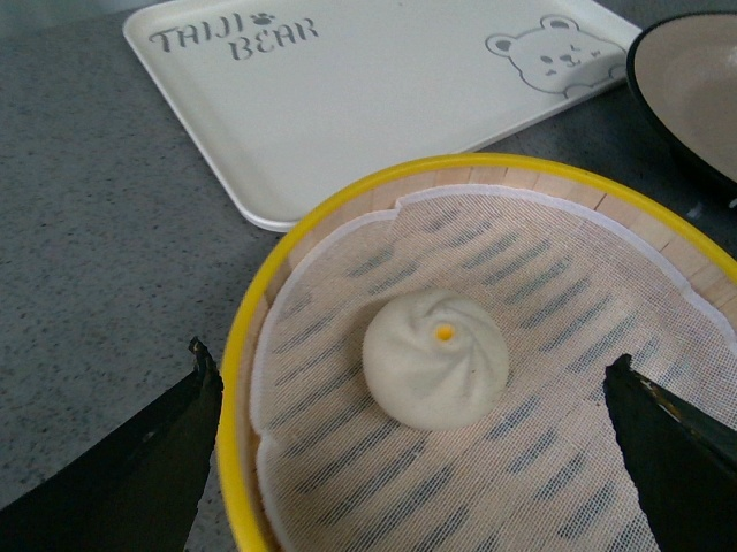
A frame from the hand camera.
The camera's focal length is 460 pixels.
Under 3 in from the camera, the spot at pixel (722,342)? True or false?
false

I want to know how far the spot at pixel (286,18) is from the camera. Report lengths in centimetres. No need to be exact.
Its depth is about 39 cm.

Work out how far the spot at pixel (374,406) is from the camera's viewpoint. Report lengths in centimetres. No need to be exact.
I'd say 18 cm.

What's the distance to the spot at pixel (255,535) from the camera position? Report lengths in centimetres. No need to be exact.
12 cm, roughly.

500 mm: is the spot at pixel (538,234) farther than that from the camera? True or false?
false

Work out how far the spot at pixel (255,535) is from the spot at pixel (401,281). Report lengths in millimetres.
123 mm

